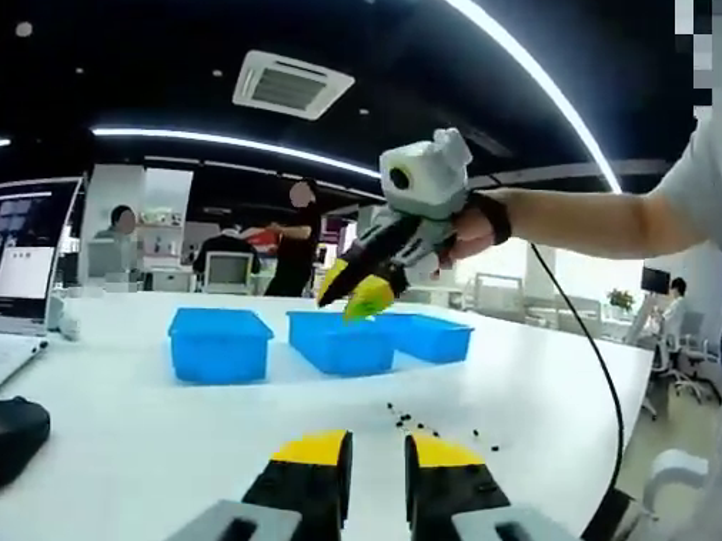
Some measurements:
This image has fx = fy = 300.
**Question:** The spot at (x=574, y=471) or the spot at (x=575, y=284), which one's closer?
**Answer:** the spot at (x=574, y=471)

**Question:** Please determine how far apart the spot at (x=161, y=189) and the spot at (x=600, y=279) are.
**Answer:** 6.3 m

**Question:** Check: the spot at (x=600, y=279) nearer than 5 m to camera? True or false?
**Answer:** true

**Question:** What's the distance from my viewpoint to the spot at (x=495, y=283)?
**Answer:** 2.4 m

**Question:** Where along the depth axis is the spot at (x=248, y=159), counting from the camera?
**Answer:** 4.4 m

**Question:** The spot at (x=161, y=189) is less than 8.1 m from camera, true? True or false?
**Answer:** true

